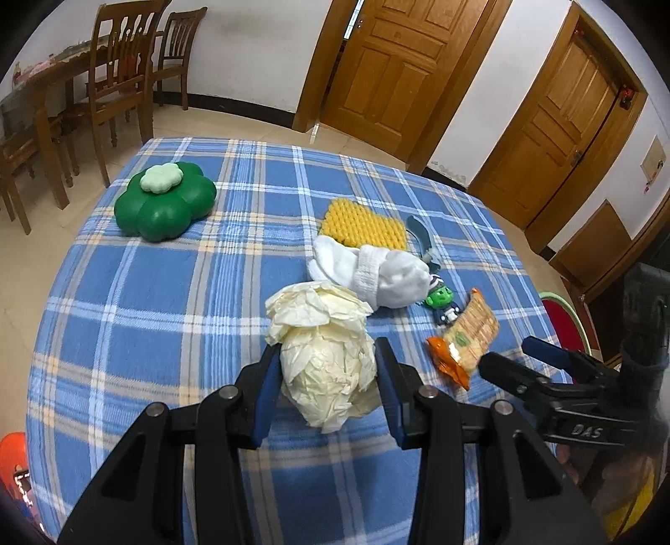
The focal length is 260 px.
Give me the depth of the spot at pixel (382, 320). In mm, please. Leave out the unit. 193
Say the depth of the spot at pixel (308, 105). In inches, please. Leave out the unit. 59.3
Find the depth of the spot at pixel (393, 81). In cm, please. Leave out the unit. 142.5
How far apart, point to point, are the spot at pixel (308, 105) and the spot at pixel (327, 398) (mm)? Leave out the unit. 1886
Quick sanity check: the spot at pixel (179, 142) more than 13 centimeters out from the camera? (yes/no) yes
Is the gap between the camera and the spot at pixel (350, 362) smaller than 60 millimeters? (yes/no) no
